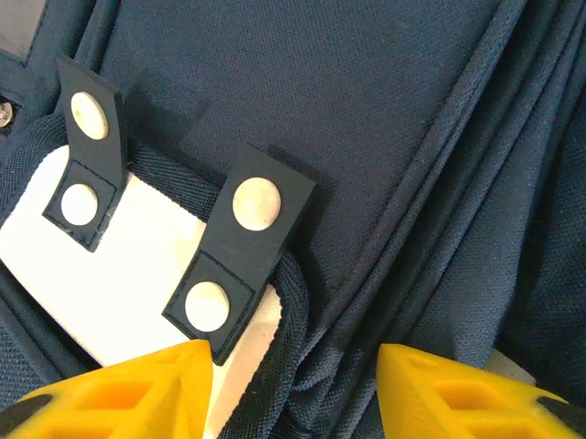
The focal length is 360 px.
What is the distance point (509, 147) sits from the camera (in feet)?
0.26

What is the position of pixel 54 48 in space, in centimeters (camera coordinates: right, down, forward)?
(-9.0, -6.6, 13.5)

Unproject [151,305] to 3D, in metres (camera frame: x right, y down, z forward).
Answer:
(-0.042, 0.025, 0.106)

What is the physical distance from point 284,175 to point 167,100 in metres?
0.06

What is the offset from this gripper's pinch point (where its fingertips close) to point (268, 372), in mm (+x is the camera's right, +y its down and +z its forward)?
(-7, 1, -4)

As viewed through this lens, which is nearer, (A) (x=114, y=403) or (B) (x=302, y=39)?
(A) (x=114, y=403)

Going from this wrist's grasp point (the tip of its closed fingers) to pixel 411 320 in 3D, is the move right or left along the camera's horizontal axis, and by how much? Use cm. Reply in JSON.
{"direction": "right", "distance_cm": 2.7}

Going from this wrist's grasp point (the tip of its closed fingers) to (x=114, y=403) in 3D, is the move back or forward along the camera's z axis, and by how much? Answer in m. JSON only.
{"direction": "back", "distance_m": 0.022}

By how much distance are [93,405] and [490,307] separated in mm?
85

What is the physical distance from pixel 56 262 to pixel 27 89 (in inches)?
2.83

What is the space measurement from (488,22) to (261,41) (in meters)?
0.06

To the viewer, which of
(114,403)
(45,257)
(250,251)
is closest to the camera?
(114,403)

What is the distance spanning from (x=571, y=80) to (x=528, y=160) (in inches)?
0.80

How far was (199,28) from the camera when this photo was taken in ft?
0.38

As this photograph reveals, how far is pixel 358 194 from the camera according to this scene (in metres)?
0.09

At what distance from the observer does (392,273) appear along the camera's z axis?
88mm

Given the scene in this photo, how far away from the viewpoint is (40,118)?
0.411 feet

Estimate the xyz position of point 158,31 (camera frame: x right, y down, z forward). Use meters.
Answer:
(-0.046, -0.065, 0.121)

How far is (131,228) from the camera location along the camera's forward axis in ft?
0.37

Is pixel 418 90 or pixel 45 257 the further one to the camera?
pixel 45 257

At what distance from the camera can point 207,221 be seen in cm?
9.7

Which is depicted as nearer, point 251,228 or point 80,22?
point 251,228

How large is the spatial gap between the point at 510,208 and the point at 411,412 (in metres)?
0.05

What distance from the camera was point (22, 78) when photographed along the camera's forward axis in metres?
0.14

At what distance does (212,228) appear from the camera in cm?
9.7

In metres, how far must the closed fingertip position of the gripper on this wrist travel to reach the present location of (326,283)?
0.02

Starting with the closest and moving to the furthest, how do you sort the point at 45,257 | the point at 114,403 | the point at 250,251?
1. the point at 114,403
2. the point at 250,251
3. the point at 45,257
